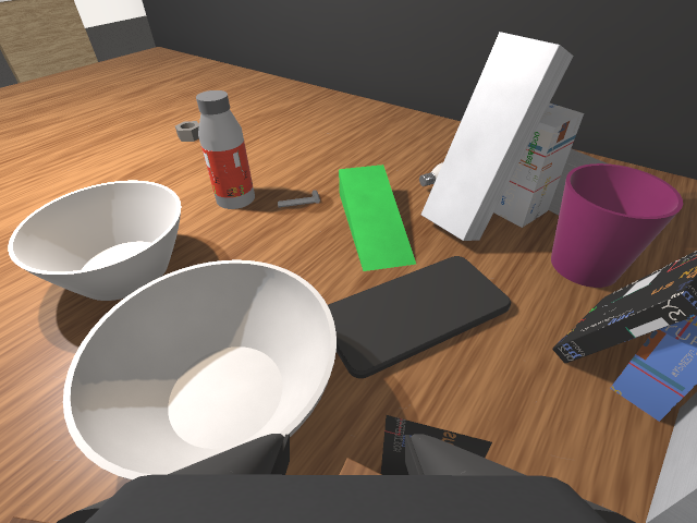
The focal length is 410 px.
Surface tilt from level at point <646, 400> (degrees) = 90
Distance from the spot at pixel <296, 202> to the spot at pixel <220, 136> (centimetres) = 10.5
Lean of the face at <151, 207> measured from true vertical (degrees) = 25
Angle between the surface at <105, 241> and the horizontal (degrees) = 61
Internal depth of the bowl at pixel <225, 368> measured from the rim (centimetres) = 5.4
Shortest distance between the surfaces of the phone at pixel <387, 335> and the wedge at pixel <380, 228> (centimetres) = 1.3
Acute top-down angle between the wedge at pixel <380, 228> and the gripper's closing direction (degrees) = 80
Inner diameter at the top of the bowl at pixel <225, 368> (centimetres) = 15.1
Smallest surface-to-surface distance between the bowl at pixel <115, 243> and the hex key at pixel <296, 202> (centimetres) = 11.2
